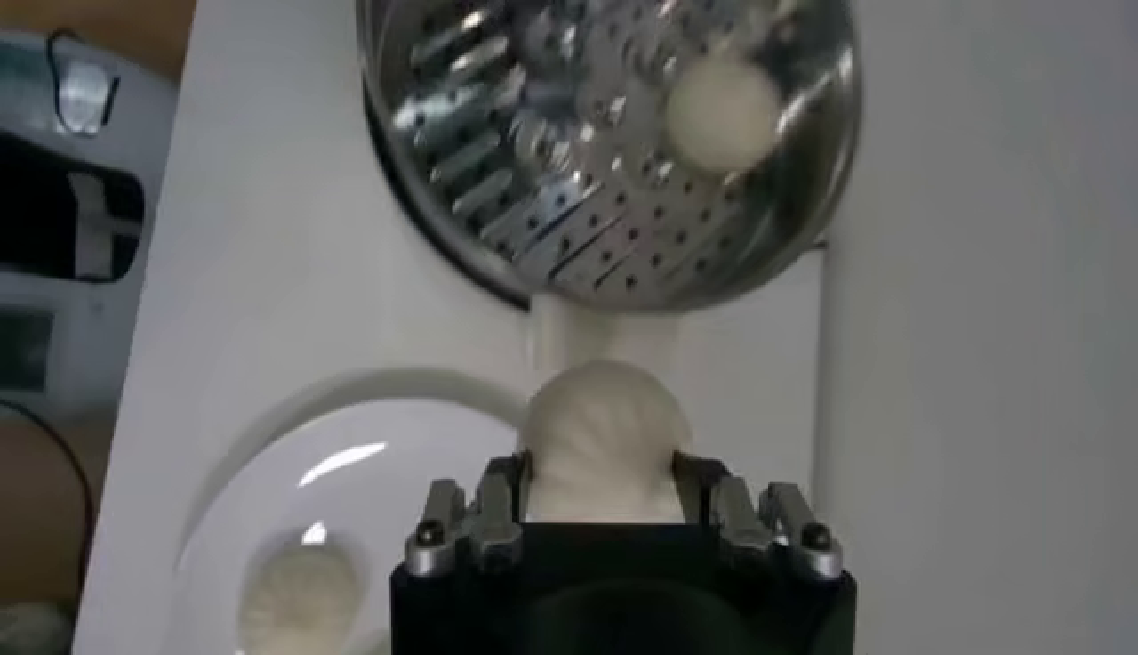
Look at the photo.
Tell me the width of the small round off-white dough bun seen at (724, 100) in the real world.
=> 7.4 cm
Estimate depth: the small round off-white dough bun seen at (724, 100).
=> 37.7 cm
